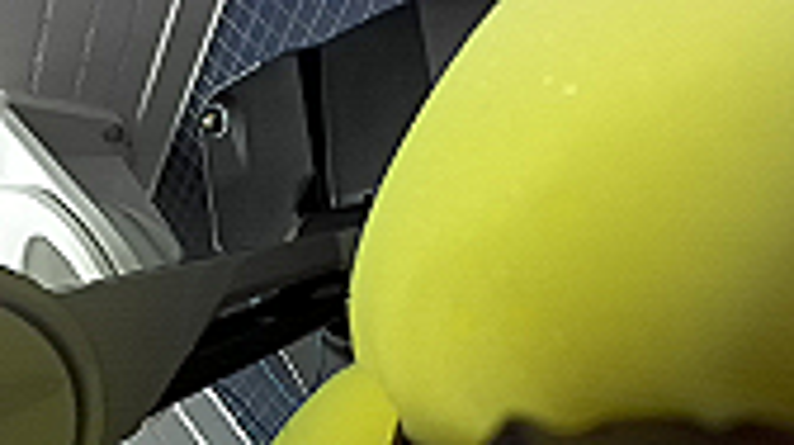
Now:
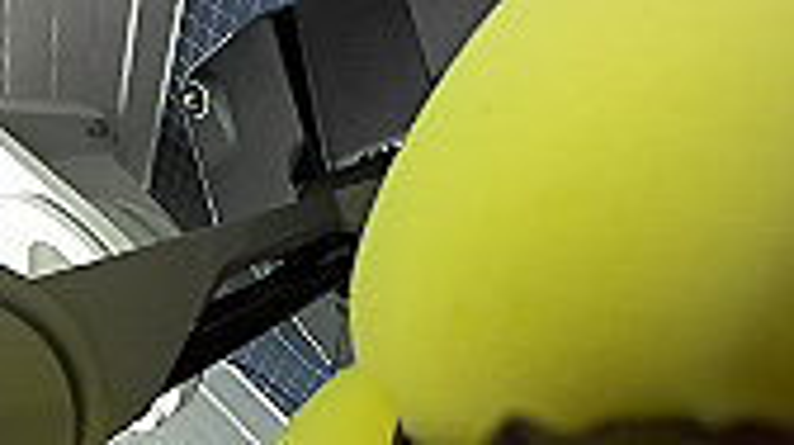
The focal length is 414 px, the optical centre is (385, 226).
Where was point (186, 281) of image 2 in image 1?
[187, 304]
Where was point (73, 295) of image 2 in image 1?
[83, 308]
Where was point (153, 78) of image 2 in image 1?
[175, 93]
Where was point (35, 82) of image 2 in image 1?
[61, 82]
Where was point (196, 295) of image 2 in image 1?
[196, 321]
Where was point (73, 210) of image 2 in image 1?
[77, 210]
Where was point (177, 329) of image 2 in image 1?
[172, 349]
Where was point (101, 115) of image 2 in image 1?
[119, 121]
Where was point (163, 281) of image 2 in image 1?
[166, 302]
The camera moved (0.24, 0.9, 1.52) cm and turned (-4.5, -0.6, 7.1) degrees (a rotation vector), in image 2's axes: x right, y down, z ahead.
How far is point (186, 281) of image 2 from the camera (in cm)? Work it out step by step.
Same point in image 1: (187, 304)
Lens distortion: small
With the camera's turn undone = (187, 304) rotated by (4.5, 0.6, -7.1) degrees = (204, 294)
Disparity in x = 204 − 186 = 18 px
Pixels from centre = 204 − 385 = -181 px
Depth = (focal length × move right − pixels from centre × move ahead) / disparity = (414 × 0.24 − (-181) × 1.52) / 18 = (99.36 − (-275.12)) / 18 = 374.48 / 18 = 20.8 cm
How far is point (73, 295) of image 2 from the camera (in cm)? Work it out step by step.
Same point in image 1: (83, 308)
Lens distortion: small
With the camera's turn undone = (83, 308) rotated by (4.5, 0.6, -7.1) degrees = (104, 310)
Disparity in x = 104 − 73 = 31 px
Pixels from centre = 104 − 385 = -281 px
Depth = (focal length × move right − pixels from centre × move ahead) / disparity = (414 × 0.24 − (-281) × 1.52) / 31 = (99.36 − (-427.12)) / 31 = 526.48 / 31 = 17.0 cm
